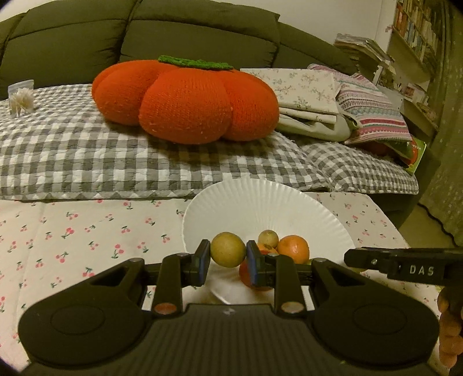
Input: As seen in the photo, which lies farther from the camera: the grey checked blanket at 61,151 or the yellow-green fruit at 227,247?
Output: grey checked blanket
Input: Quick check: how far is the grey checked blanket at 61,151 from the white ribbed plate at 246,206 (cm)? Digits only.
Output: 27.7
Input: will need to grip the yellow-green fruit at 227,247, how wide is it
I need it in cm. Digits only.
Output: 2.5
